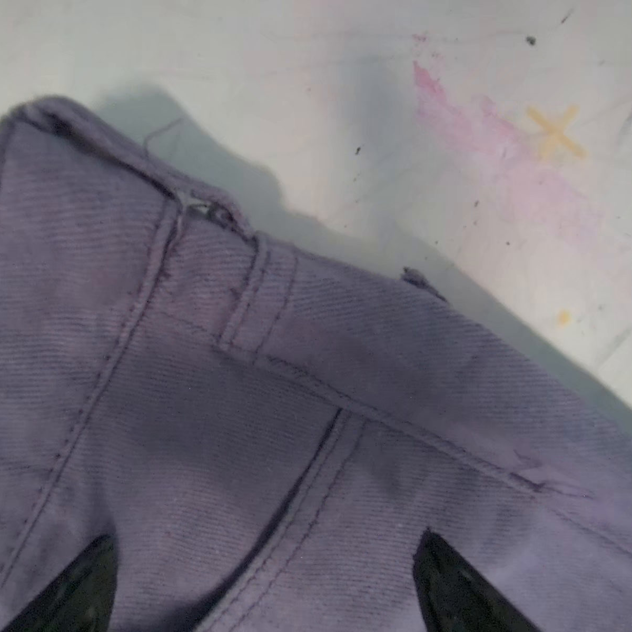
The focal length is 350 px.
Q: Distance the end effector must still advance to draw even with the cloth at [159, 383]? In inches, please. Digits only.
A: 0.9
Q: Do the fingers need to come up or go down in the wrist cam's view to aim at the cloth at [159, 383]?
A: up
Q: Side offset from my fingertips to the cloth at [159, 383]? In inches, please. Digits only. Positive means right.
A: -1.1
